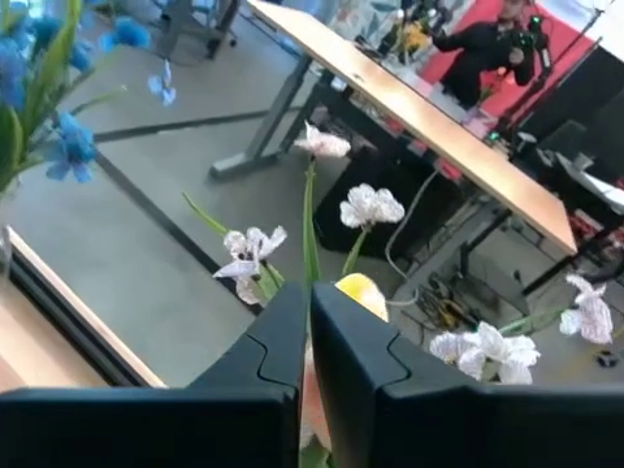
depth check: pixel (567,226) vs pixel (216,68), which is farther
Options: pixel (567,226) | pixel (216,68)
pixel (216,68)
I'd like the distance from the camera to pixel (560,111).
Options: 1.72 m | 7.35 m | 4.53 m | 2.79 m
2.79 m
Taking depth into account, what's the distance between pixel (216,68) and pixel (178,203)?
Options: 1.87 m | 1.09 m
1.87 m
Is pixel (22,35) set back farther from the camera than pixel (221,120)?
Options: No | Yes
No
